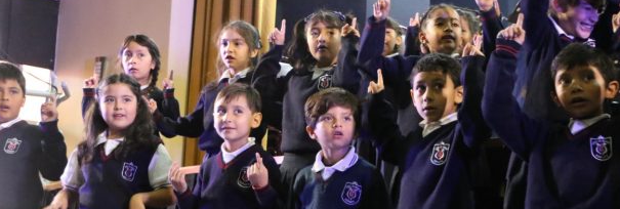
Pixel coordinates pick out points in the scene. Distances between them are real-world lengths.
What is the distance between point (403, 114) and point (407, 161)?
19.4 inches

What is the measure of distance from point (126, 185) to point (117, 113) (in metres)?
0.28

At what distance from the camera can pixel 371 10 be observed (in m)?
5.29

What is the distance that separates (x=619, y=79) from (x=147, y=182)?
1.62 m

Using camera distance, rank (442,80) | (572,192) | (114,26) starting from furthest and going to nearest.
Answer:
(114,26)
(442,80)
(572,192)

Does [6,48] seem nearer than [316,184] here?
No

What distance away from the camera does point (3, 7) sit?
7.32 meters

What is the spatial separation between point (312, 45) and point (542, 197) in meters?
1.34

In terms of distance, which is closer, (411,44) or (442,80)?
(442,80)

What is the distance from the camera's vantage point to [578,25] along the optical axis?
307cm

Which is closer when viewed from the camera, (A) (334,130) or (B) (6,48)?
(A) (334,130)

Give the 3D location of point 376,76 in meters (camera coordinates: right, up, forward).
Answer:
(0.23, 0.10, 3.37)

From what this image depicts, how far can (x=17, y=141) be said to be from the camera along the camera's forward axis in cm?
373

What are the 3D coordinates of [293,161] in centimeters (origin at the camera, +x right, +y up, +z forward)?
(-6, -20, 345)

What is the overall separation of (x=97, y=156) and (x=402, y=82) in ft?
3.62

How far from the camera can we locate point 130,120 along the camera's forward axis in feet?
11.5

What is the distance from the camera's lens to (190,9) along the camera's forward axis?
6296 millimetres

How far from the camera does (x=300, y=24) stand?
3.84m

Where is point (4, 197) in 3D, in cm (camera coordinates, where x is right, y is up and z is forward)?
(-114, -35, 366)

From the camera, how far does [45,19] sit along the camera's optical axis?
762cm

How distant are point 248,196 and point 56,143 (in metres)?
1.01

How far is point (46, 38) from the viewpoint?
7.61 meters

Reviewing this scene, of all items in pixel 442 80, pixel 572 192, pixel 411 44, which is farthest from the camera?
pixel 411 44
